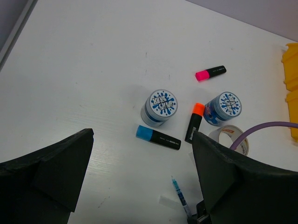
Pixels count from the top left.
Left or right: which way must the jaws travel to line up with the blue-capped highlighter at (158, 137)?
right
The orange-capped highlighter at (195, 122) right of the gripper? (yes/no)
yes
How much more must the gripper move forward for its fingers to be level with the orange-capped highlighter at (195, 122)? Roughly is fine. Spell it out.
eighteen centimetres
